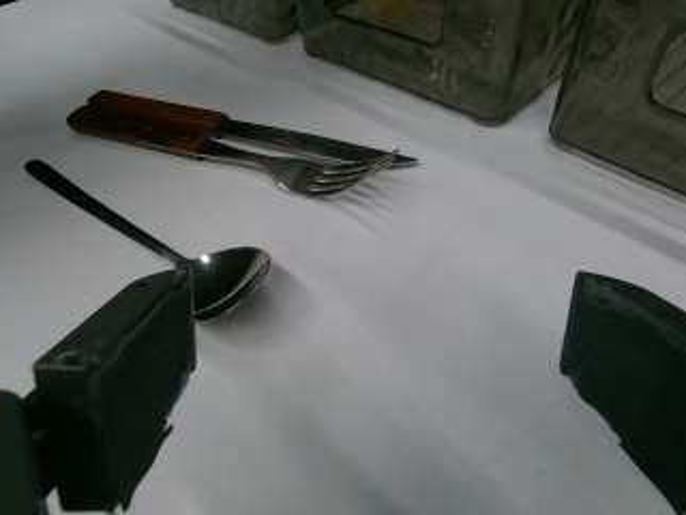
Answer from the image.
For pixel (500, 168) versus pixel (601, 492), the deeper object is pixel (500, 168).
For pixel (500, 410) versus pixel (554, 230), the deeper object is pixel (554, 230).
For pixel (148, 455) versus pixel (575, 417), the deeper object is pixel (575, 417).
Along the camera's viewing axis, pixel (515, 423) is 14 cm out.
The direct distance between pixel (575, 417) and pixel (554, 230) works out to 7 cm.
